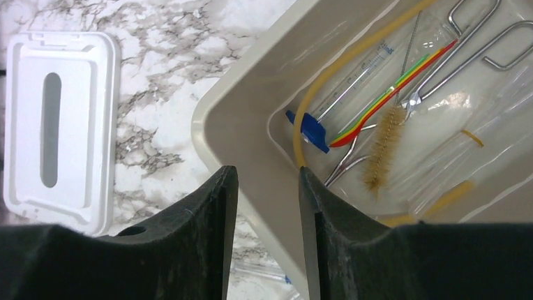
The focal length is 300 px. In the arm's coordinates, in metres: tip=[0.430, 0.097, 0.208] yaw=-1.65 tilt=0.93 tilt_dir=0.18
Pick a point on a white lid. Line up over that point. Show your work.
White lid: pixel (63, 64)
Where the gripper would land: (327, 154)
Offset right in the image ≈ -0.378 m
Offset up in the image ≈ 0.125 m
Image right, in the arm's axes = (cos(yaw), sin(yaw)) = (cos(-1.65), sin(-1.65)) = (-0.079, -0.997)
Image up, in the arm's axes = (-sin(yaw), cos(yaw)) = (0.997, -0.079)
Move = offset right × image right + offset up × image up = -0.378 × (-0.079, -0.997) + 0.125 × (0.997, -0.079) = (0.154, 0.367) m
Goal = tip + move = (0.430, 0.097) + (0.154, 0.367) = (0.584, 0.464) m
Distance to move = √(0.154² + 0.367²) = 0.398 m
Lined up before the move (within 0.02 m)? 0.398 ≥ 0.02, so no
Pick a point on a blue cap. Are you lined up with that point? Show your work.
Blue cap: pixel (312, 128)
Where the gripper would land: (327, 154)
Offset right in the image ≈ -0.012 m
Offset up in the image ≈ 0.025 m
Image right, in the arm's axes = (cos(yaw), sin(yaw)) = (cos(-1.65), sin(-1.65)) = (-0.079, -0.997)
Image up, in the arm's axes = (-sin(yaw), cos(yaw)) = (0.997, -0.079)
Move = offset right × image right + offset up × image up = -0.012 × (-0.079, -0.997) + 0.025 × (0.997, -0.079) = (0.026, 0.010) m
Goal = tip + move = (0.430, 0.097) + (0.026, 0.010) = (0.456, 0.107) m
Distance to move = √(0.026² + 0.010²) = 0.028 m
Lined up (within 0.02 m)? 0.028 ≥ 0.02, so no
